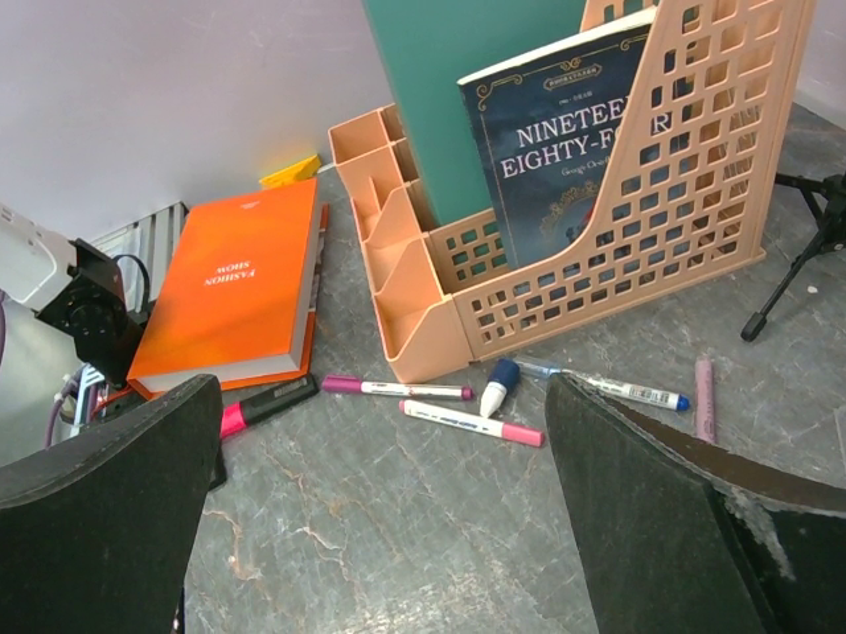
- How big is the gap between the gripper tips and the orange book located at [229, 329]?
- Right now, the orange book located at [229, 329] is 17.3 inches from the gripper tips.
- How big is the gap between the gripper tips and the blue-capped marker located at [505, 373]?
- Right now, the blue-capped marker located at [505, 373] is 13.2 inches from the gripper tips.
